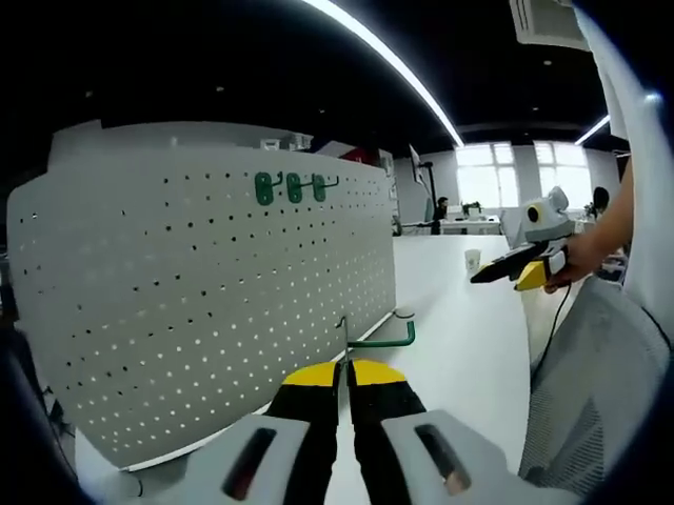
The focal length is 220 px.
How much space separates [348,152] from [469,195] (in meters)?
3.21

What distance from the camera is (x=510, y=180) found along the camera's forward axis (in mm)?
4124

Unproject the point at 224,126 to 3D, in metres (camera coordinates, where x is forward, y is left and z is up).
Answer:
(2.324, 1.557, 1.761)

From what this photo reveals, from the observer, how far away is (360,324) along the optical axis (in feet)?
1.49

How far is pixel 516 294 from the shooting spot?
1.707ft

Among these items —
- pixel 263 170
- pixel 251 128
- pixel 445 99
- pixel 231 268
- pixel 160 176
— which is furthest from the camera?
pixel 445 99

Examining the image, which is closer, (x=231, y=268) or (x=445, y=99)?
(x=231, y=268)

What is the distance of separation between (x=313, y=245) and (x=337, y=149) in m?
4.45

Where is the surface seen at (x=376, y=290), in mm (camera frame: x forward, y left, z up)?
(499, -82, -76)

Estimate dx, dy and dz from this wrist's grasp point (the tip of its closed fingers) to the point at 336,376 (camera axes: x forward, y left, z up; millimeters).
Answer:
(-35, -1, -2)

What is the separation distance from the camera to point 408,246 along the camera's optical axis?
150.8cm

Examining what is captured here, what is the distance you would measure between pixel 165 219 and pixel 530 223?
0.47m

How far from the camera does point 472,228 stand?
10.427 ft

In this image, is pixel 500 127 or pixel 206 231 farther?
pixel 500 127

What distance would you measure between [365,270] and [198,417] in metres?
0.40

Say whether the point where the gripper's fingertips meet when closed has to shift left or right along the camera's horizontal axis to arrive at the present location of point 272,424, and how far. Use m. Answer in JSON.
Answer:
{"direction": "left", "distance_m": 0.018}

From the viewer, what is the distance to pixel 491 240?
1392 millimetres

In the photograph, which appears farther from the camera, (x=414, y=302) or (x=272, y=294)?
(x=414, y=302)

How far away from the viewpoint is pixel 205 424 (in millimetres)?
193

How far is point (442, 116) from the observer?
9.788 feet

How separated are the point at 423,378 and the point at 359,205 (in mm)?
342

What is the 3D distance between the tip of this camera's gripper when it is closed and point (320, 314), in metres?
0.24

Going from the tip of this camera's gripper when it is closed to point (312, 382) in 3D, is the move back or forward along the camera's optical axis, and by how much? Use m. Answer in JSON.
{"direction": "back", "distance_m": 0.043}

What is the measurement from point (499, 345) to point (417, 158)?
7.336 feet

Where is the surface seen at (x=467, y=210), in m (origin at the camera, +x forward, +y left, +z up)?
(3.498, -2.283, 0.840)

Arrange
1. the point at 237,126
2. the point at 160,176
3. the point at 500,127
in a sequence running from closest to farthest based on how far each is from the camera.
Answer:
the point at 160,176 → the point at 237,126 → the point at 500,127

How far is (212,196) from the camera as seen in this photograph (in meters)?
0.21
